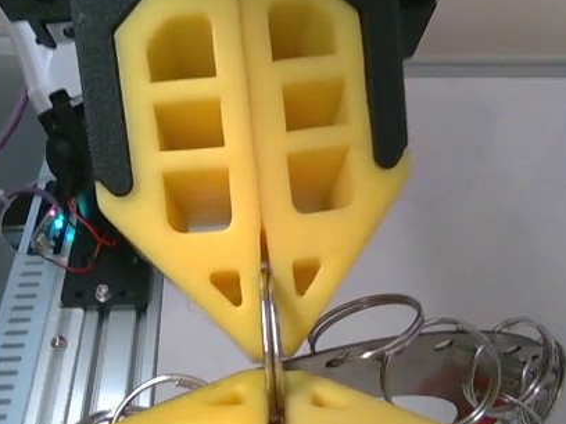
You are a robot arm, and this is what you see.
In this photo, of point (111, 281) and point (273, 14), the more distant one is point (111, 281).
In this photo, of point (500, 257) and point (206, 372), the more distant one is point (500, 257).
In this photo, of point (163, 193) and point (493, 132), the more distant one is point (493, 132).
From where the picture was taken, point (111, 369) is about 40.9 cm away.
In the real scene, point (493, 132) and point (111, 281) are separated by 43.2 cm, point to point.
